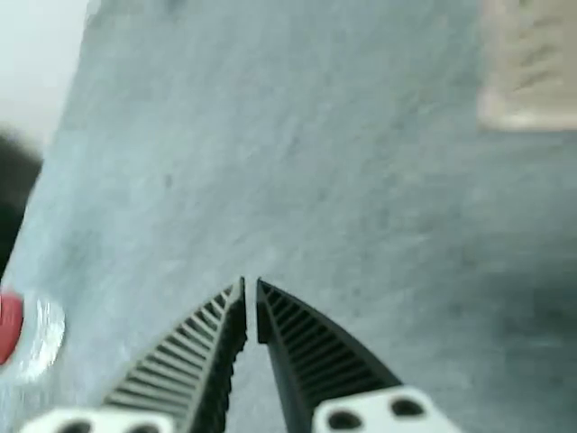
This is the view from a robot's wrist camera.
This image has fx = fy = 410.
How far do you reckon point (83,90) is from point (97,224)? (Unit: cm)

Approx. 12.5 centimeters

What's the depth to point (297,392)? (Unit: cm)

Approx. 8.1 centimeters

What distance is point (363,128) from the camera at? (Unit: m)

Approx. 0.229 meters

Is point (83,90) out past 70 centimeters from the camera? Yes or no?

No

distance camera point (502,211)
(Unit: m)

Approx. 0.185 meters

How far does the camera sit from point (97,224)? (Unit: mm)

Approx. 298 millimeters

